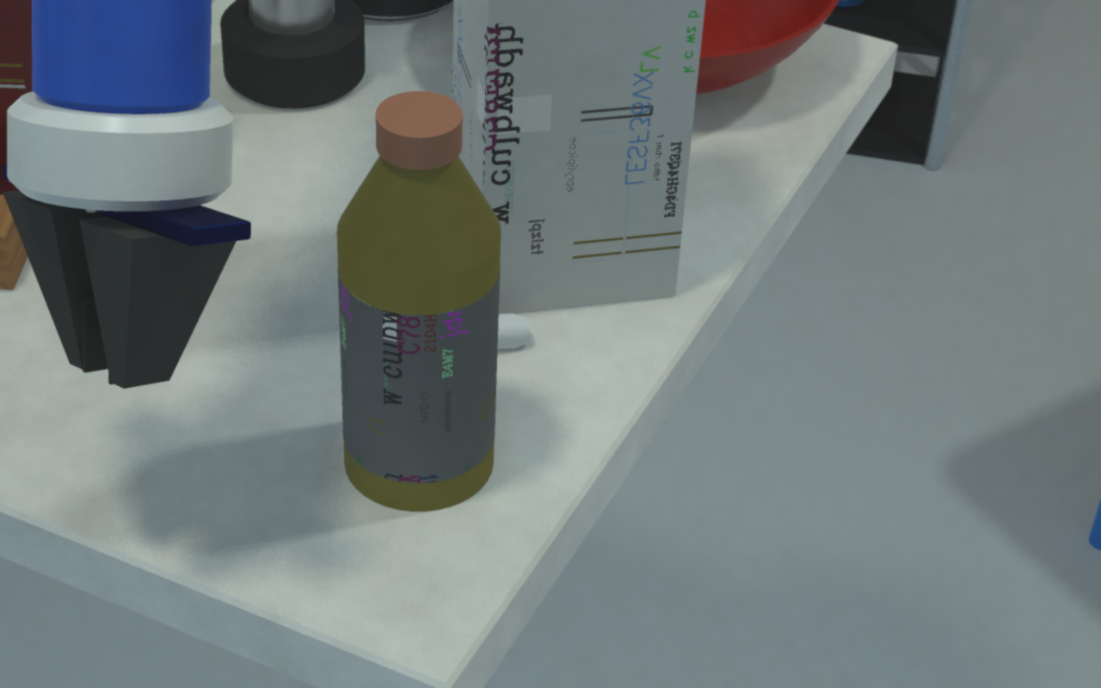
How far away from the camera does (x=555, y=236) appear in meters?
0.84

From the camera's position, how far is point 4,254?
845mm

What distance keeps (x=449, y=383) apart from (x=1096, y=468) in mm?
1496

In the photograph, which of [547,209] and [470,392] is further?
[547,209]

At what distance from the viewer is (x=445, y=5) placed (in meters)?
1.06

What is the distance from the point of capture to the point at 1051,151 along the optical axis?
100.78 inches

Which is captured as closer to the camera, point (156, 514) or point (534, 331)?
point (156, 514)

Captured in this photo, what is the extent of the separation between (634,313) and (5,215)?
0.27 metres

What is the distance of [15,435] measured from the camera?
785mm

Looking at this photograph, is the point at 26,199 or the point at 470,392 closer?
the point at 26,199

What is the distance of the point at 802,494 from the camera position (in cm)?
203.5

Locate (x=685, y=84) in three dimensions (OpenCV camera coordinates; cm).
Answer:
(5.5, -10.5, 80.4)

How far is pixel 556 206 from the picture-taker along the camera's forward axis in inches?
32.59

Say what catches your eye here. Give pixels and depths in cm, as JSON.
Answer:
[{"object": "bottle", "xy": [419, 314], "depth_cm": 70.1}]

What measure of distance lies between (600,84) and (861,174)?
1.75 m

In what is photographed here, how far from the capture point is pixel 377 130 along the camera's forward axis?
0.68 m

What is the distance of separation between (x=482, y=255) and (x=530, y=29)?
4.60 inches

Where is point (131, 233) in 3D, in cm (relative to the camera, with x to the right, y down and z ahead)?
(-13.2, -3.5, 62.4)
